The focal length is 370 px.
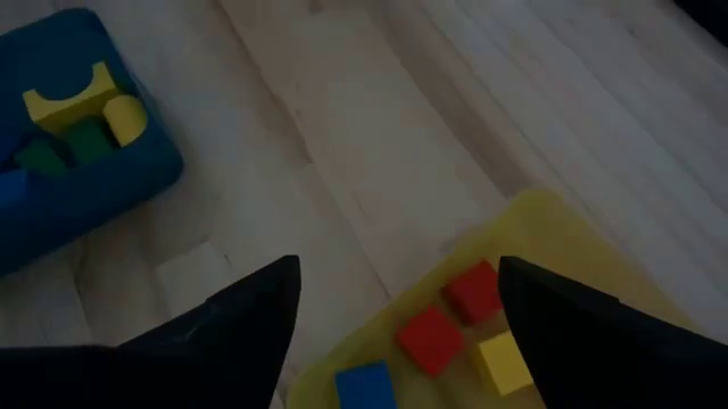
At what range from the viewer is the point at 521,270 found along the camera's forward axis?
9.3 cm

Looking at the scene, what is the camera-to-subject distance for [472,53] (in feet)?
1.089

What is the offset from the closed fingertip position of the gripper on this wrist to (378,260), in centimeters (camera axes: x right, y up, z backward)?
(-0.3, -2.0, -15.2)

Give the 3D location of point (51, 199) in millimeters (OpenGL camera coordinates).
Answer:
(-188, 4, -218)

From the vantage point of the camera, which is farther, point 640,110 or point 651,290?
point 640,110

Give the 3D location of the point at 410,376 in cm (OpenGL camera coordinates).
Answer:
(2.7, -10.7, -23.2)

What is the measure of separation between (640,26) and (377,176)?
0.992ft

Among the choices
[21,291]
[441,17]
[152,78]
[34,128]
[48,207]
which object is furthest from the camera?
[441,17]

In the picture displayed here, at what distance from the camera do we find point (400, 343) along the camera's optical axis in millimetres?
222

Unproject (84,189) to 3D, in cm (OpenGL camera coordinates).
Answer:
(-17.4, 1.0, -22.5)

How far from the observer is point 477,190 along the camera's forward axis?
28.3cm

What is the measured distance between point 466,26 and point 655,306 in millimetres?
276

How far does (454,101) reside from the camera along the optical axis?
0.312m

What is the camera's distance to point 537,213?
0.909 ft

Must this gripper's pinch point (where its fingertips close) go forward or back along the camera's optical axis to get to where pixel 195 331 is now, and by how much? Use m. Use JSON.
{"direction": "back", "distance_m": 0.047}

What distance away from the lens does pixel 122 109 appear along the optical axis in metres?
0.263

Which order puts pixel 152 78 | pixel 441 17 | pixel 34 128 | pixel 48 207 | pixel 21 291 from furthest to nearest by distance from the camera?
1. pixel 441 17
2. pixel 152 78
3. pixel 34 128
4. pixel 21 291
5. pixel 48 207

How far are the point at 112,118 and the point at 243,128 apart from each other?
9.1cm

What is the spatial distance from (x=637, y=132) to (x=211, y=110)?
0.355 metres

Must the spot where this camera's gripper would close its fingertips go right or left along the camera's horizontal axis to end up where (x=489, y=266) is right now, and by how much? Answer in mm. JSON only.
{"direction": "right", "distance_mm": 69}

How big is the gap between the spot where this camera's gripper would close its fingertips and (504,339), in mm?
142

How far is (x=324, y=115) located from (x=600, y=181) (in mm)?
226

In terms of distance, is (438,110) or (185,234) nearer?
(185,234)

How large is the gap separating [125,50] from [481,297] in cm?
35.8

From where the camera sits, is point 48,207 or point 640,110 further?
point 640,110

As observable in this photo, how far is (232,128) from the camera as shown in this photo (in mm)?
297

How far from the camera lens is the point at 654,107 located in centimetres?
31.6
